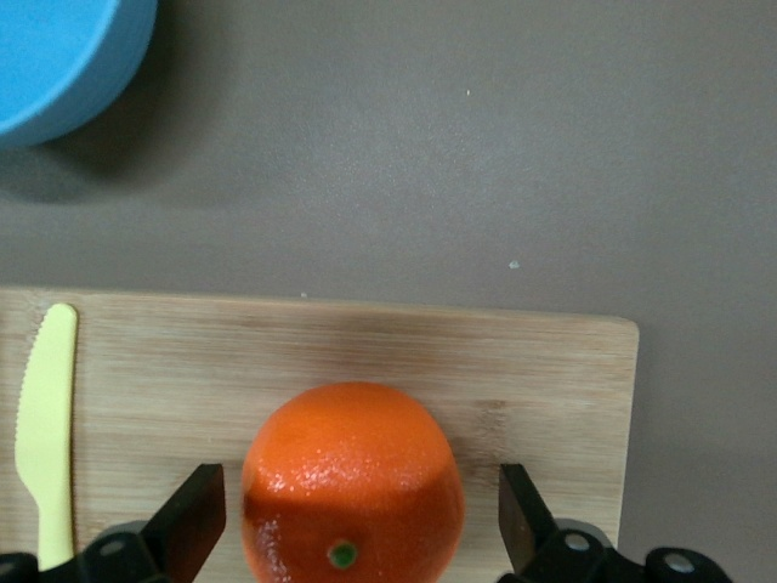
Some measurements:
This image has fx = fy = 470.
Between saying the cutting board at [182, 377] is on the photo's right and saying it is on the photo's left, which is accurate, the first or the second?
The second.
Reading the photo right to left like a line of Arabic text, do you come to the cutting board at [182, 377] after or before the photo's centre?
After.
